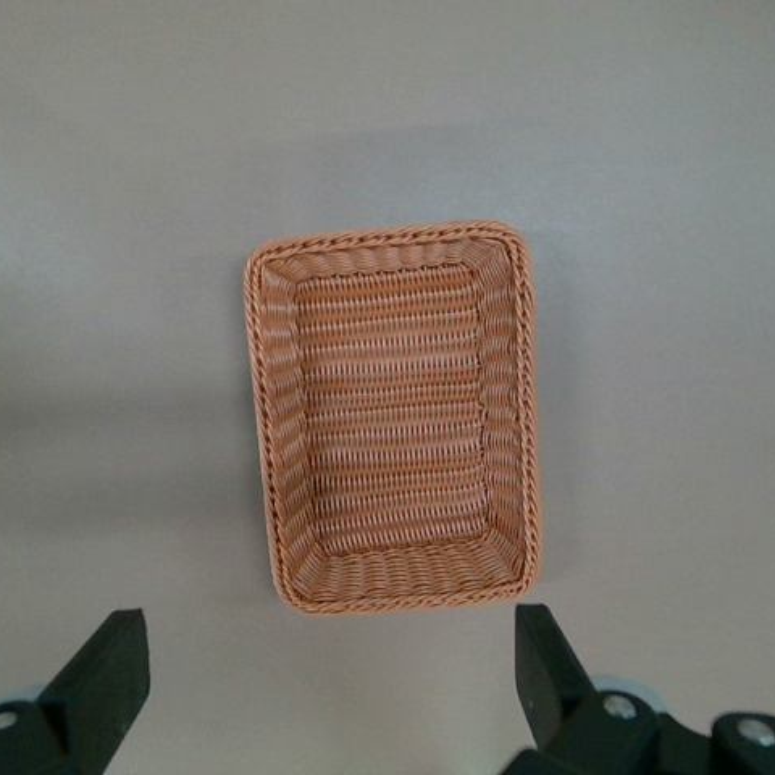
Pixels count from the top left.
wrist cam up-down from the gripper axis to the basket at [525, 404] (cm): up: 0.4
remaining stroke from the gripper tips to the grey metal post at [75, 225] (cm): Not in the image.
